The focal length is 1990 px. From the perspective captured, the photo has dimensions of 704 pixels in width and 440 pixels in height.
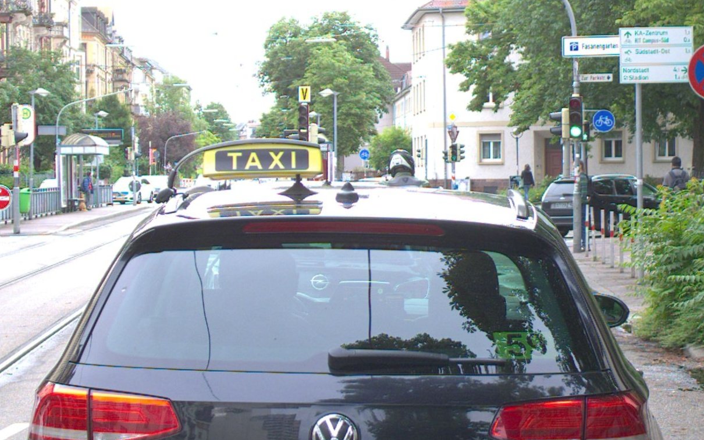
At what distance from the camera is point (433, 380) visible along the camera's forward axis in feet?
15.7

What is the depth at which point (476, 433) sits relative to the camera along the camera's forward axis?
4.73 meters

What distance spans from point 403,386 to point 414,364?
6 cm

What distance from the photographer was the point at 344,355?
15.7 feet

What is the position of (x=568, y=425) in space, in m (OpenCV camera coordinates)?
(0.52, 0.49, 4.77)

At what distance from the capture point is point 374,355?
189 inches

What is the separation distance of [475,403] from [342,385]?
32cm

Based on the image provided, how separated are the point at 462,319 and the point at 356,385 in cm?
29

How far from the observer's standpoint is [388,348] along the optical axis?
4.79m

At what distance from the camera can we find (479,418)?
4728 mm

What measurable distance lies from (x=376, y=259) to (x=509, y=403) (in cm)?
48

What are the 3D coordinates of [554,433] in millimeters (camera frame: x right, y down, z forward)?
(484, 506, 4757)

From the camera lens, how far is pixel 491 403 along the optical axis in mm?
4735

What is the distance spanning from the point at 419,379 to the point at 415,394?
47mm

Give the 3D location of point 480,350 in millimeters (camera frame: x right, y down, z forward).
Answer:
(311, 313, 4807)

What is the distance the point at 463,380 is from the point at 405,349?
17cm

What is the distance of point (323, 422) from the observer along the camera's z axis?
15.5ft

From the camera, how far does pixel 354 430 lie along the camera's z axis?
474 centimetres
